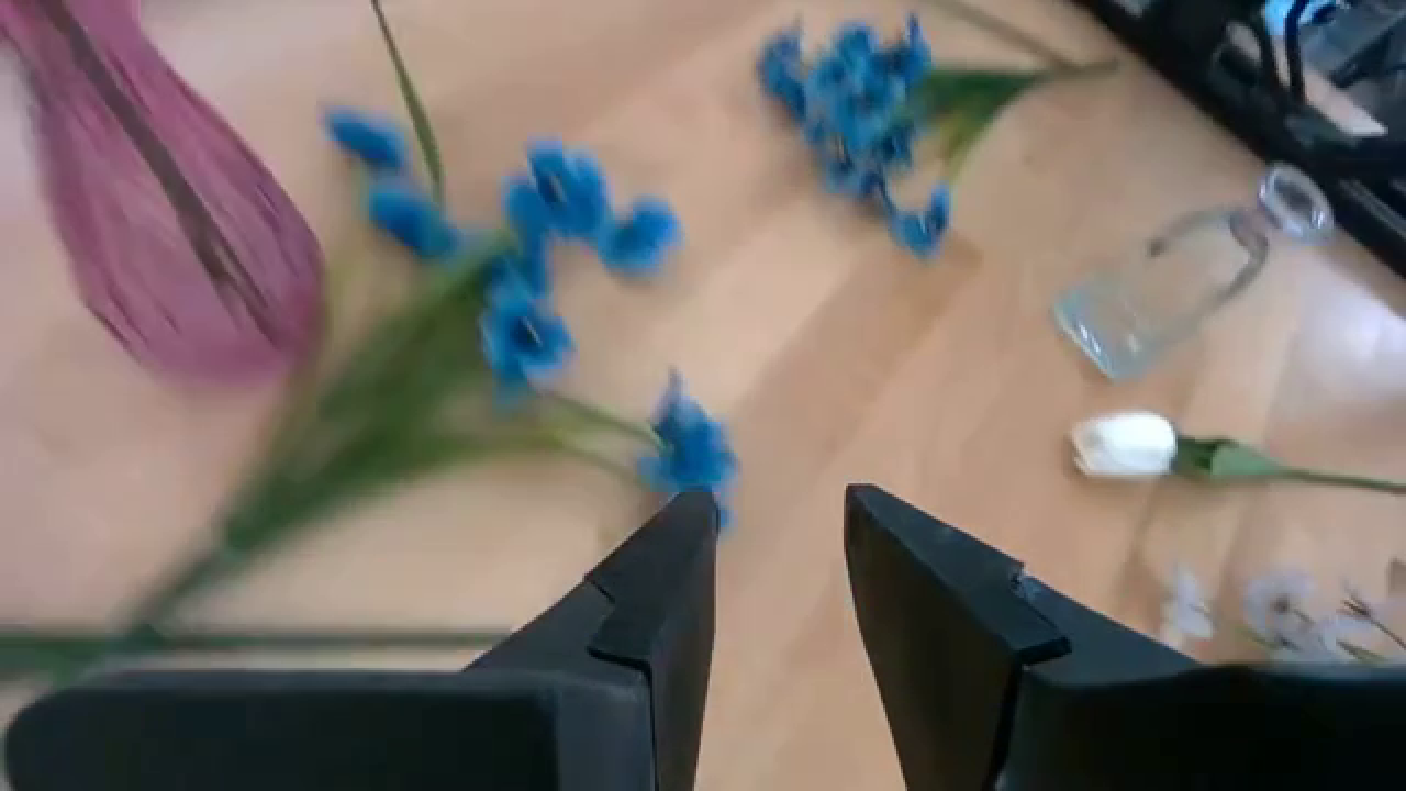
The vector from the white tulip at (1125, 440) to the vase at (183, 229) has a length of fifteen inches.
The white tulip at (1125, 440) has a width of one inch.
Given the white tulip at (1125, 440) and the vase at (183, 229), the farther one from the lens is the white tulip.
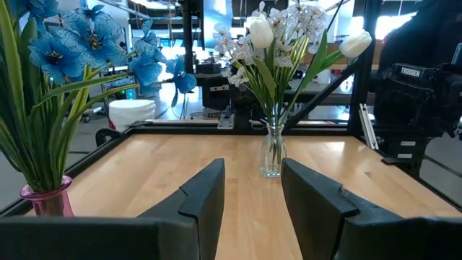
The vector from the long leaf at (268, 80) to the white tulip at (354, 46) has a length of six inches.
Given the long leaf at (268, 80) and the white tulip at (354, 46), the farther one from the lens is the long leaf.
